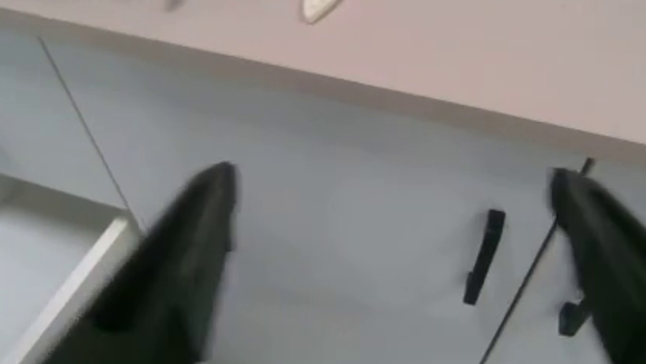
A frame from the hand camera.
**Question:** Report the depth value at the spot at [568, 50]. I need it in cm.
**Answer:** 32.3

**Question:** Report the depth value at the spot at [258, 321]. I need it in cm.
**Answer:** 65.2

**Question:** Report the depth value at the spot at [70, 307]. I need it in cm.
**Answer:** 54.6

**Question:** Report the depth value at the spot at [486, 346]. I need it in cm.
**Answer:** 49.8

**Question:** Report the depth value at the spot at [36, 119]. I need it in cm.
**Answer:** 46.0

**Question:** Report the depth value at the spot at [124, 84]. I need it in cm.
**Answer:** 37.6

